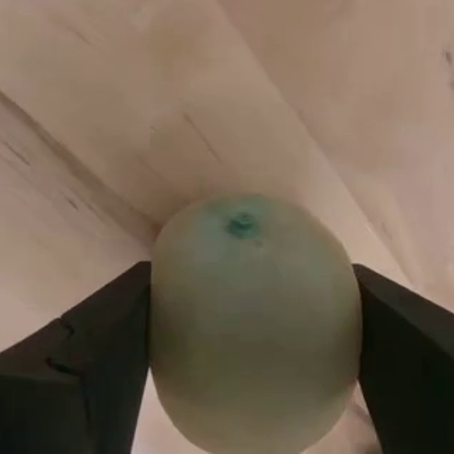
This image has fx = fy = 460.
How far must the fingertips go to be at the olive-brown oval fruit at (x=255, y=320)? 3 cm
